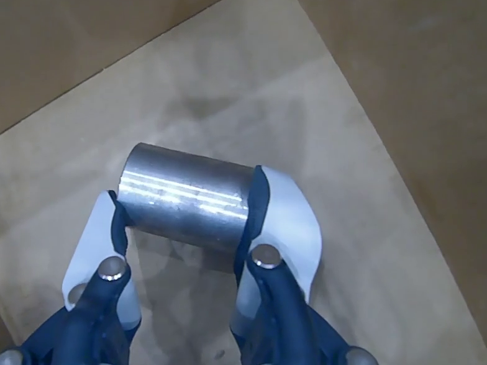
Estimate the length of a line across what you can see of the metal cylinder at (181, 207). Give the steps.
Physical size ≈ 3.5 cm
Endpoints: (174, 239), (193, 154)
Size in pixels = √((193 - 174)² + (239 - 154)²) = 87 px
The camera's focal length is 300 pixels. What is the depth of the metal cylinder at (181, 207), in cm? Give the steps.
Depth = focal length · physical size / size in pixels = 300 · 3.5 / 87 = 12.1 cm
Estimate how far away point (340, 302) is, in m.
0.14
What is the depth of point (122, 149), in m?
0.16
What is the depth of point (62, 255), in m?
0.16
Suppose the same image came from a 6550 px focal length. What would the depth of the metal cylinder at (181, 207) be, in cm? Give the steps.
Depth = focal length · physical size / size in pixels = 6550 · 3.5 / 87 = 263.5 cm
